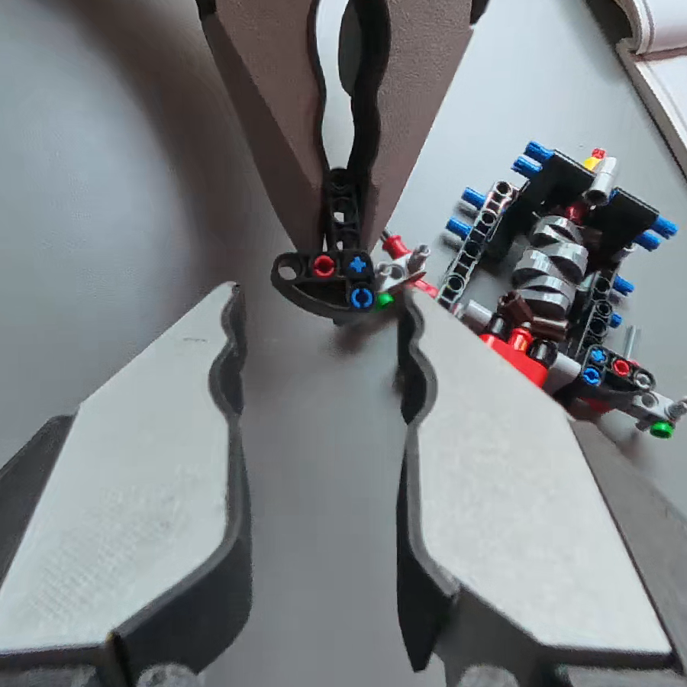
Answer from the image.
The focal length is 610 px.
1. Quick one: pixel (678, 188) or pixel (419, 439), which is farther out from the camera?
Pixel (678, 188).
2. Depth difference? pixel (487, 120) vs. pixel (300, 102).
11.3 cm.
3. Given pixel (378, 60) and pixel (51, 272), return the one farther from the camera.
Pixel (51, 272).
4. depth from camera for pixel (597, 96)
27.3 cm.
